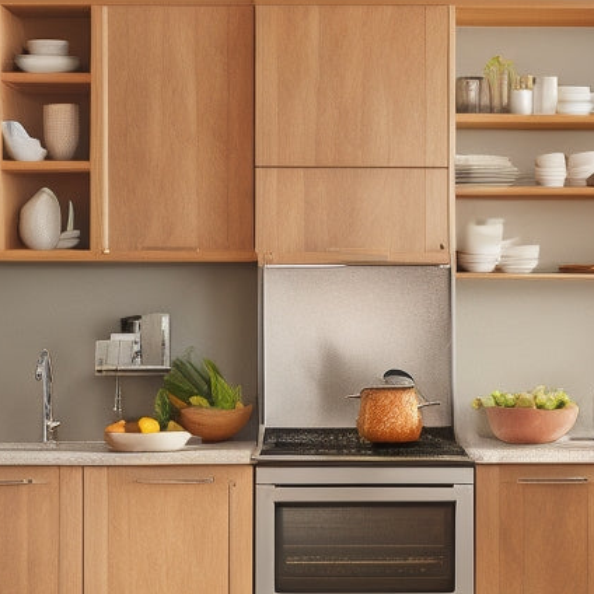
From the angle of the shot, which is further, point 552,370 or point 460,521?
point 552,370

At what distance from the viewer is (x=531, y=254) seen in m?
4.31

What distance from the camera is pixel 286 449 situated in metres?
3.99

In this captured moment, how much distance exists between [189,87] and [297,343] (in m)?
0.98

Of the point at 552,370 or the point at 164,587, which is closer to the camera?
the point at 164,587

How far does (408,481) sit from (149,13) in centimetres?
180

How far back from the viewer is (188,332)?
178 inches

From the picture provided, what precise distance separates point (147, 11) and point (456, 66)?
43.9 inches

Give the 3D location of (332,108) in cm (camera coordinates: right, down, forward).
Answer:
(12, -63, 416)

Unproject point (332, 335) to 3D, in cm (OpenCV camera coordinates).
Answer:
(13, 14, 446)

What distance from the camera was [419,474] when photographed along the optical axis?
3798 millimetres

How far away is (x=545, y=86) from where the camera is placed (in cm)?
430

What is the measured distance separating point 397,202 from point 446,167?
204 mm

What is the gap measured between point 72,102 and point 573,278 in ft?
6.21

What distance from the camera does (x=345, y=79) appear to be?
416cm

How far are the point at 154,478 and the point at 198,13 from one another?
1579 mm

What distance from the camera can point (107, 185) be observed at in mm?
4216

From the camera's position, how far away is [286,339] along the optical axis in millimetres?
4447

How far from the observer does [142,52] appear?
13.9 feet

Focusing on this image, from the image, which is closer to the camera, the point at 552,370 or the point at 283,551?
the point at 283,551

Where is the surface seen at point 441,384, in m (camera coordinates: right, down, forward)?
(0.52, 0.31, 4.40)
